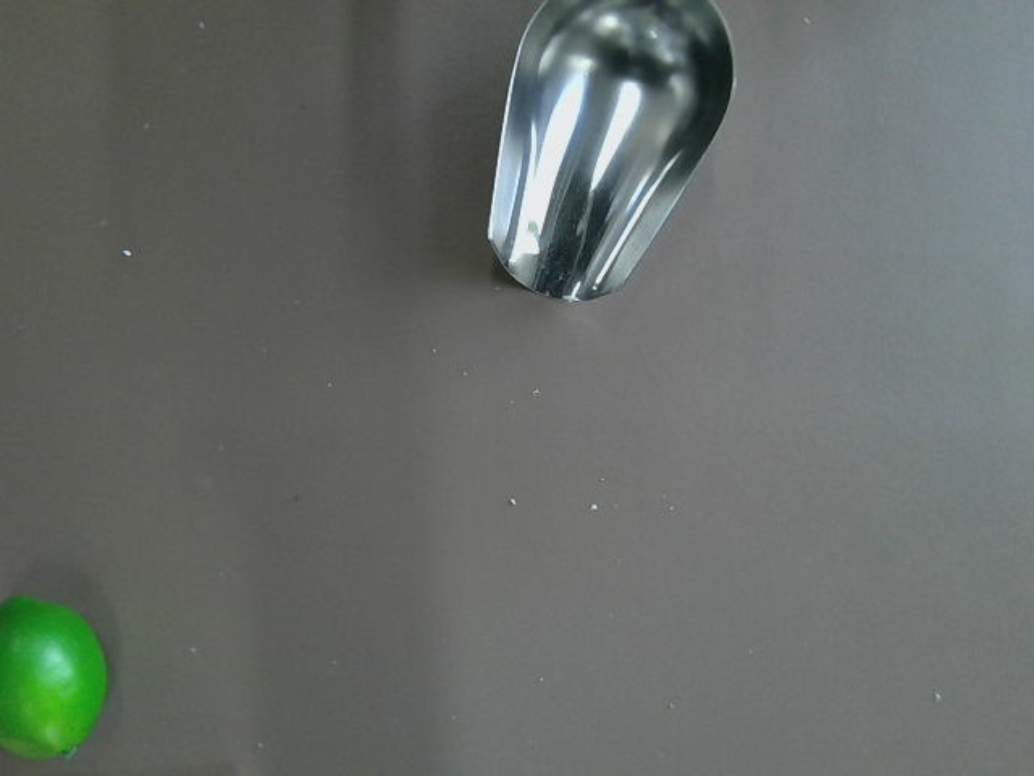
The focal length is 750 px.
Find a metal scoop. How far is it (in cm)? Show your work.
Position in the image: (622, 81)
Endpoints: (505, 127), (699, 160)
Size in pixels = √((699 - 505)² + (160 - 127)²) = 197 px
Physical size ≈ 8.9 cm
Distance from the camera = focal length × physical size / size in pixels = 750 × 8.9 / 197 = 33.9 cm
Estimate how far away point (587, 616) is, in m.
0.363
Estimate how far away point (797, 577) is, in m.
0.363
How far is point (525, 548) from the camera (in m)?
0.364
